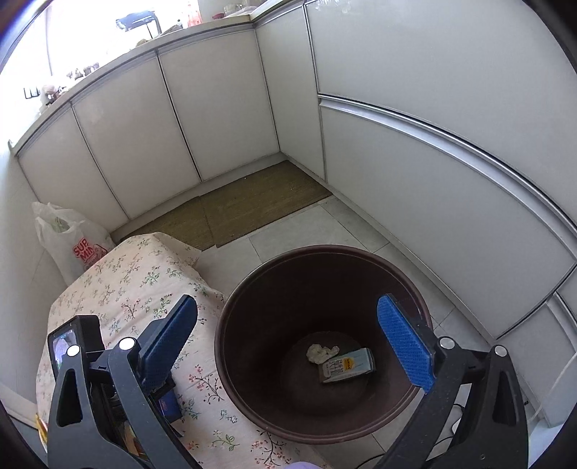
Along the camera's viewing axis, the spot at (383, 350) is 33.9 centimeters out.
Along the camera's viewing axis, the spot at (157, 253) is 41.2 centimeters out.
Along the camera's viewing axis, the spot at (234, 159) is 96.3 centimeters out.
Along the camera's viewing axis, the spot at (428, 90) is 26.2 centimeters out.
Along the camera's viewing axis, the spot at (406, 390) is 18.0 centimeters out.
